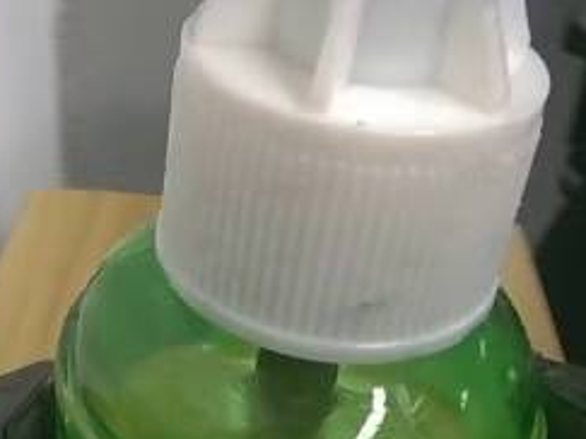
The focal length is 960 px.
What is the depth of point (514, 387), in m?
0.07
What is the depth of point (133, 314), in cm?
7.3
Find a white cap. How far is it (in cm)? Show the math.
Location: (360, 100)
Edge pixels: (194, 17), (536, 57)
Size in the image = √((536 - 194)² + (57 - 17)²) = 344 px
Real size ≈ 2.3 cm
Depth = focal length × real size / size in the image = 960 × 2.3 / 344 = 6.4 cm
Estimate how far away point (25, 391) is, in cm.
8.0
